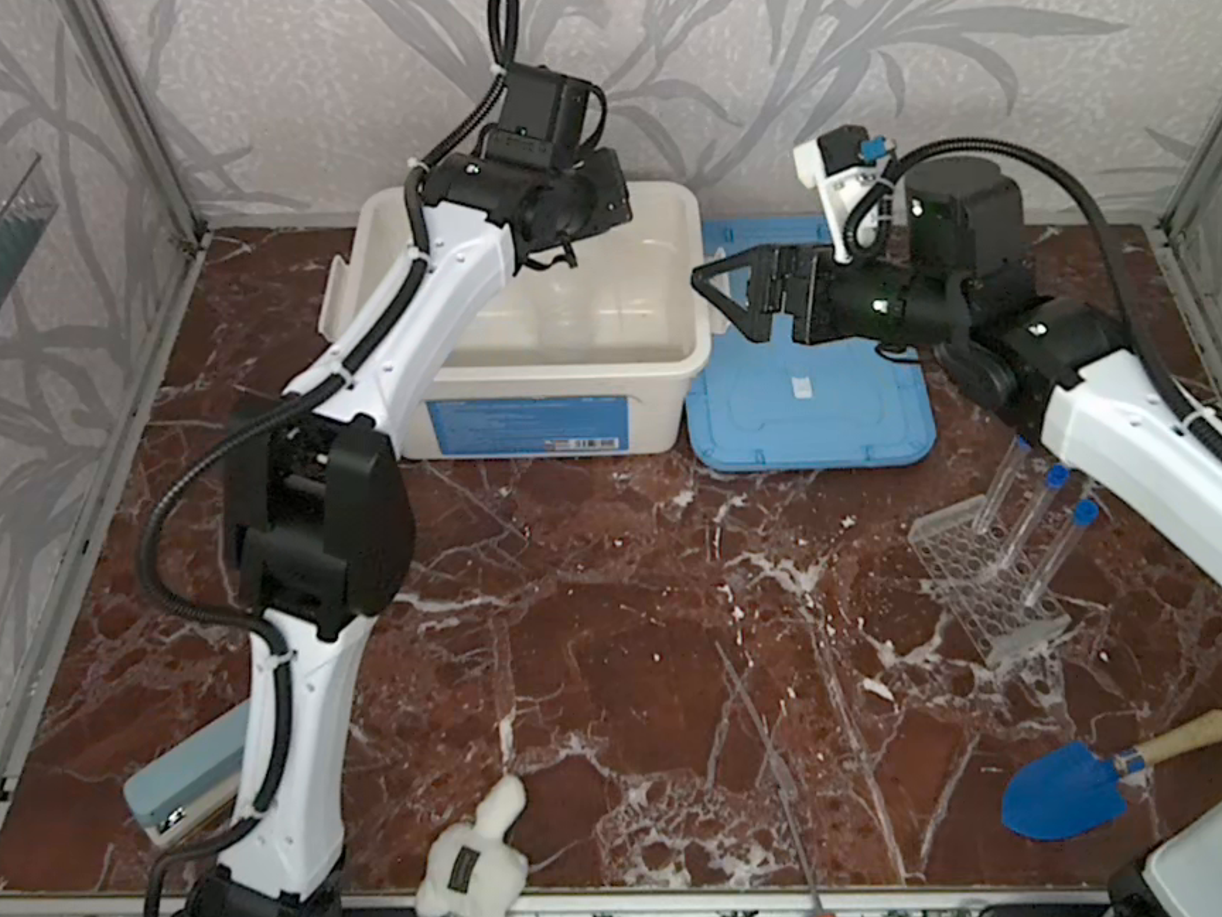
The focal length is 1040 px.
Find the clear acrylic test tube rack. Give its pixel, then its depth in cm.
(970, 552), 94.4 cm
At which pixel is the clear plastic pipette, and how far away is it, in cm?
(781, 769), 84.0 cm
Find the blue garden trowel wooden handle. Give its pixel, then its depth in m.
(1067, 790), 0.841 m
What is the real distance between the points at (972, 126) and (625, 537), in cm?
62.1
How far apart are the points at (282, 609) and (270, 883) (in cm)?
18.4
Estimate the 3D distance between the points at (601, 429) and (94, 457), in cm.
54.2
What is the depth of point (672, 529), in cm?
98.5
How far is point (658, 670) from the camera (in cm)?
90.0
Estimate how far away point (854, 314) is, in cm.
69.8
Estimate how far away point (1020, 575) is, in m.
0.932
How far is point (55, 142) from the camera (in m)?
1.020
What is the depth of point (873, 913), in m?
0.788
